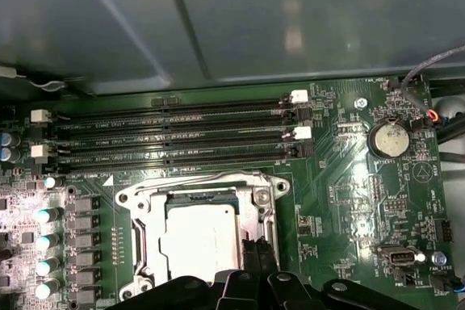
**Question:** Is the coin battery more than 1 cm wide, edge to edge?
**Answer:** yes

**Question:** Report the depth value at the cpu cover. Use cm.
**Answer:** 18 cm

